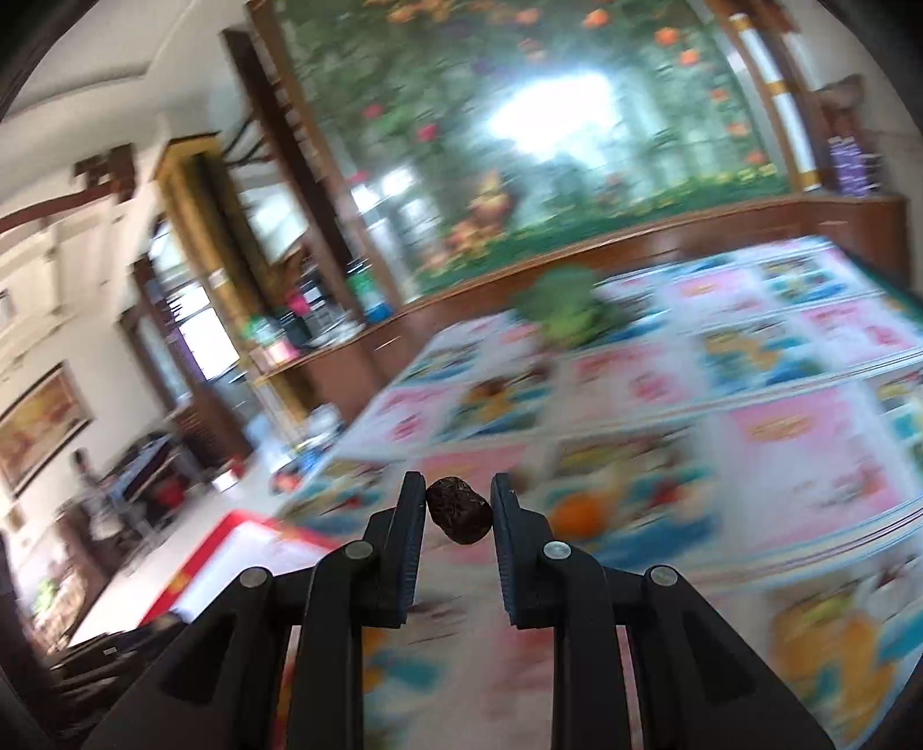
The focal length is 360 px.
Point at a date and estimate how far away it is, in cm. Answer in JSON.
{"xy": [459, 518], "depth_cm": 11.2}
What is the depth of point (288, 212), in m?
4.102
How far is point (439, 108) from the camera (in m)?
1.060
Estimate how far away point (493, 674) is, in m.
0.144
